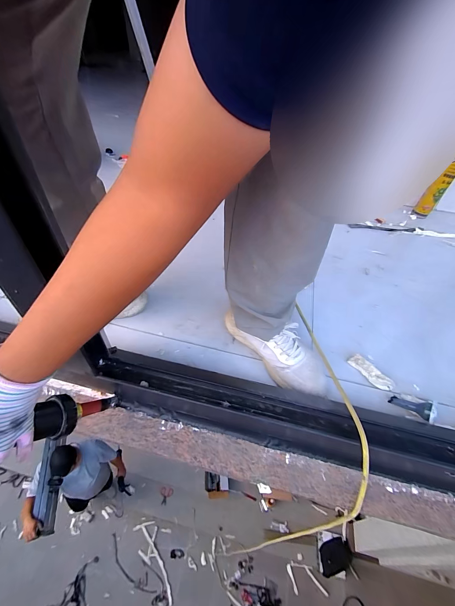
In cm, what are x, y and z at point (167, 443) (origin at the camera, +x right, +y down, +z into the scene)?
(-11.2, 26.4, 49.5)

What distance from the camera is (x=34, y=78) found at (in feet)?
1.076

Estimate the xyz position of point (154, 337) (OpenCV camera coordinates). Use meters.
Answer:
(-0.174, 0.082, 0.629)

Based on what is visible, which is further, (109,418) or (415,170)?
(415,170)

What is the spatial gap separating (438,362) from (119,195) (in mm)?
1480

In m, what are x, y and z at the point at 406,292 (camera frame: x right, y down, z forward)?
(0.949, -0.057, 1.401)

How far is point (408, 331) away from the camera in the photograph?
53.37 inches

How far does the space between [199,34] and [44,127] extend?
329mm

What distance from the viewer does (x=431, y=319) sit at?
1.292 meters

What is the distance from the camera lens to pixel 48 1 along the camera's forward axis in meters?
0.300

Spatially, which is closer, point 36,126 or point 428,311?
point 36,126

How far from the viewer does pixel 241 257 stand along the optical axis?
387mm

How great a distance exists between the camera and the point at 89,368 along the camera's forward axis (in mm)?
463

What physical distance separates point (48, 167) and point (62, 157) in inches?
1.04

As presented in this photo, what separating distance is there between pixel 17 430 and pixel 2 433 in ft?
0.061

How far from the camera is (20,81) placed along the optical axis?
0.315 metres

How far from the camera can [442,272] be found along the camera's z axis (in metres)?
1.301

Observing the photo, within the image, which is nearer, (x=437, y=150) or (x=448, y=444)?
(x=448, y=444)

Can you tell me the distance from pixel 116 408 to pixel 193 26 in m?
0.556

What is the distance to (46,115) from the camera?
352 mm

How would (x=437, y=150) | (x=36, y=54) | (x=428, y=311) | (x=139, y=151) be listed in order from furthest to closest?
1. (x=428, y=311)
2. (x=437, y=150)
3. (x=36, y=54)
4. (x=139, y=151)

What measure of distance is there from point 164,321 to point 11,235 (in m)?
0.413

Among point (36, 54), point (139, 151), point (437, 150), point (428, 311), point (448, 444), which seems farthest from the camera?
point (428, 311)
